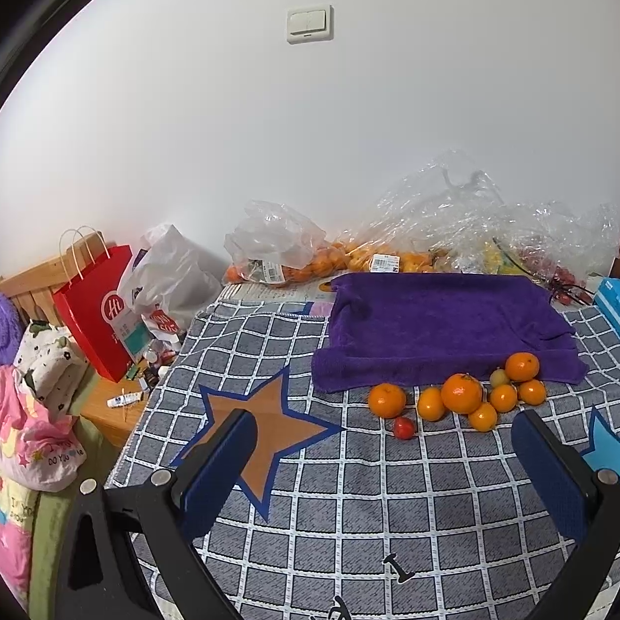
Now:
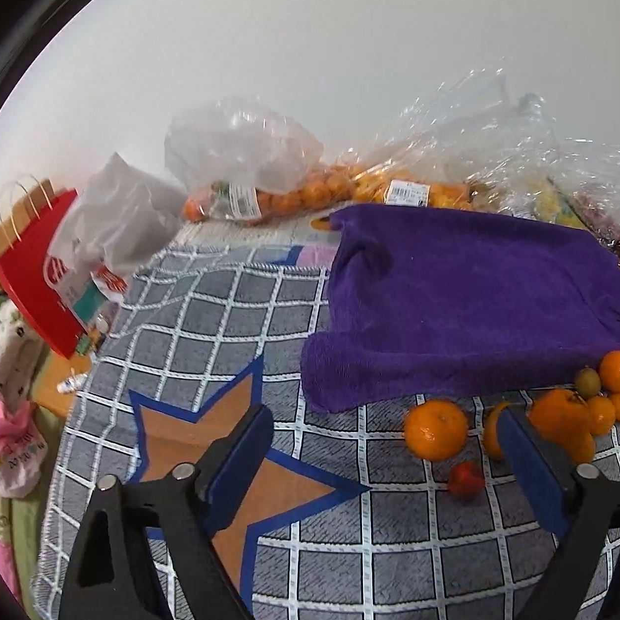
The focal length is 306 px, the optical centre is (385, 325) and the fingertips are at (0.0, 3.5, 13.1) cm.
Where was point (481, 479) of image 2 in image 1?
[415, 430]
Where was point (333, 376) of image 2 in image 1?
[329, 371]
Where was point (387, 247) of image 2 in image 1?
[367, 302]
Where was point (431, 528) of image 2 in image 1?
[381, 454]
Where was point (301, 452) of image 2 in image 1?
[309, 411]
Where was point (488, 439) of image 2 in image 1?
[421, 409]
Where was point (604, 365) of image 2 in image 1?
[508, 364]
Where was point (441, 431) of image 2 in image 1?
[387, 398]
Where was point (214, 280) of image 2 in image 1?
[256, 322]
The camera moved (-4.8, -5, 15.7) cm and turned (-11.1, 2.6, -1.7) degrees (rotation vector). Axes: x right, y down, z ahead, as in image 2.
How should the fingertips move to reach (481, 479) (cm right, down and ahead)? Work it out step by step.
In image 1: (415, 430)
Lens distortion: too large to triangulate
Depth ≈ 16.3 cm
Right of the camera ≈ 5.9 cm
Down from the camera ≈ 9.4 cm
Offset = (right, down, depth) - fingertips = (5.9, 9.4, 16.3) - (0.0, 3.5, 13.1) = (5.9, 5.9, 3.2) cm
Between the fingers? no
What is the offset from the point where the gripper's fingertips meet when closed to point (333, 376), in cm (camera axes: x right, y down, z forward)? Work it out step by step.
In image 1: (329, 371)
Lens distortion: small
Corrected for the turn = (329, 371) rotated by (11.1, -2.6, 1.7) degrees = (315, 310)
Shift in y = 310 - 376 = -66 px
Pixels from centre = 310 - 325 = -15 px
Depth = (focal length * move down - pixels from centre * move ahead) / shift = (306 * (-5) - (-15) * 15.7) / (-66) = (-1530 - (-235.5)) / (-66) = -1294.5 / (-66) = 19.6 cm
Right of the camera = (x - centre x) * depth / focal length = (333 - 385) * 19.6 / 306 = -3.3 cm
Down from the camera = (y - centre y) * depth / focal length = (376 - 325) * 19.6 / 306 = 3.3 cm
Offset = (right, down, depth) - fingertips = (-3.3, 3.3, 19.6) - (0.0, 3.5, 13.1) = (-3.3, -0.2, 6.5) cm
Between the fingers? no
